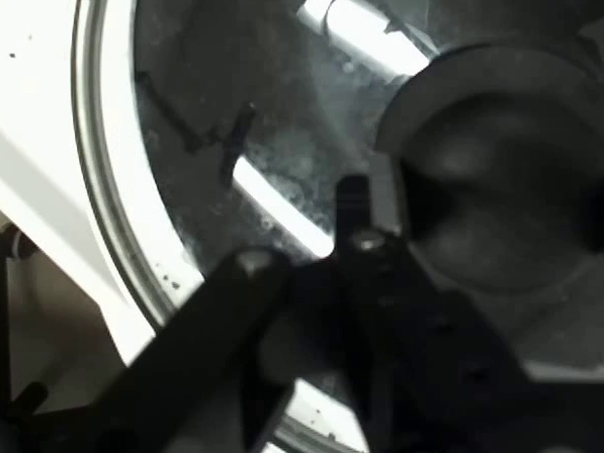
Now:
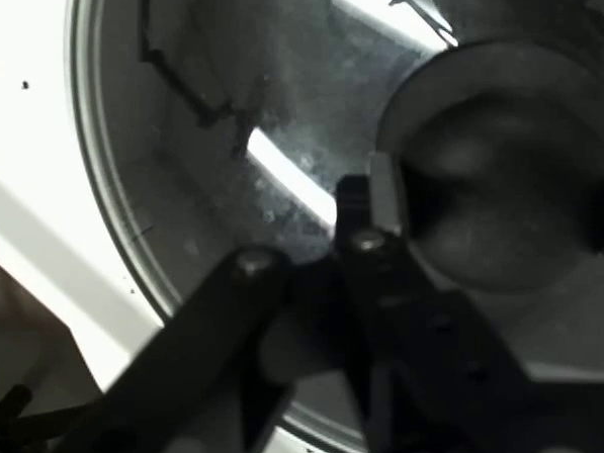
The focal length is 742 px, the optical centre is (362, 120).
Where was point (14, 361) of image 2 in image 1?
[31, 359]
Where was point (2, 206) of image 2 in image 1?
[43, 192]
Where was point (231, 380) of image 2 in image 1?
on the gripper
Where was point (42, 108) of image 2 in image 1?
hidden
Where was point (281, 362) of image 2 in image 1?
on the gripper
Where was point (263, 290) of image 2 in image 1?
on the gripper
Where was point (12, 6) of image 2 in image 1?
[60, 1]
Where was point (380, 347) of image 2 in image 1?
on the gripper
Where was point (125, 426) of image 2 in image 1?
on the gripper
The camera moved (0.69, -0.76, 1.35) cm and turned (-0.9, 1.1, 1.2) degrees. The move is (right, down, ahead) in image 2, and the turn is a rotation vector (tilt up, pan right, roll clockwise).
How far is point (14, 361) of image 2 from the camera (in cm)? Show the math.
In image 1: (31, 359)
Lens distortion: small
Without the rotation = (31, 359) rotated by (0.9, -1.1, -1.2) degrees = (20, 355)
Parallax in x = 20 - 14 = 6 px, too small to triangulate
Depth ≈ 134.6 cm
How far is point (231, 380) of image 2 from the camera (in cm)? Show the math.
In image 1: it moves with the camera, so can't triangulate
Depth ≈ 9.6 cm
